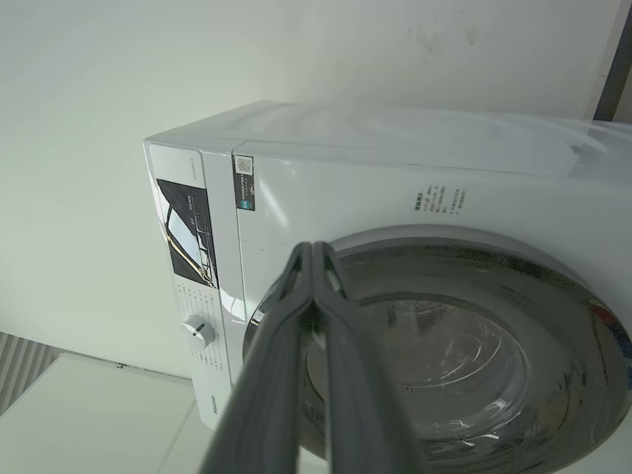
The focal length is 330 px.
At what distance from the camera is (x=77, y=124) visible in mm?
1148

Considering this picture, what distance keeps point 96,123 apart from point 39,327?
147.9 cm

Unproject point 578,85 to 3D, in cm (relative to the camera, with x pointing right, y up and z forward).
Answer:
(62.3, 35.9, 76.4)

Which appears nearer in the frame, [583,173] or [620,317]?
[583,173]

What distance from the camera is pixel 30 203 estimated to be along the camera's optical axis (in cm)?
139.4

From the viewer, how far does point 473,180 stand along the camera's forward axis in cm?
32.9

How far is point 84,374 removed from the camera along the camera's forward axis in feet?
6.329

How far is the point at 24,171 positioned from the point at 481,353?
5.730 feet

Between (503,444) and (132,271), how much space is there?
1485 mm

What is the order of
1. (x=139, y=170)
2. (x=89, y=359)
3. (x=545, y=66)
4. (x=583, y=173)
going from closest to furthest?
(x=583, y=173)
(x=545, y=66)
(x=139, y=170)
(x=89, y=359)

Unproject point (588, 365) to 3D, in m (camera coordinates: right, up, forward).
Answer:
(0.308, -0.145, 0.366)

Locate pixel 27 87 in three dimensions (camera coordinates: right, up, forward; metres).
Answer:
(-1.045, 0.542, 1.118)

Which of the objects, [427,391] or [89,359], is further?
[89,359]

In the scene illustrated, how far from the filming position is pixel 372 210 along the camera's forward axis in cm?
36.3

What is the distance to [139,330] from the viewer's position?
1.655 metres

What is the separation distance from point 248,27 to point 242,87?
15.5 centimetres

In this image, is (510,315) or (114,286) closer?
(510,315)

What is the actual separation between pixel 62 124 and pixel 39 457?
1.570 metres

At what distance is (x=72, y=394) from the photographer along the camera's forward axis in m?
1.818

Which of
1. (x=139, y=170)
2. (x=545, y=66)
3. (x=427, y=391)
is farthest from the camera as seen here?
(x=139, y=170)

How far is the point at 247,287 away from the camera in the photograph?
1.478ft

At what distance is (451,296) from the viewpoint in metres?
0.375

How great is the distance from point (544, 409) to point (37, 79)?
1650mm
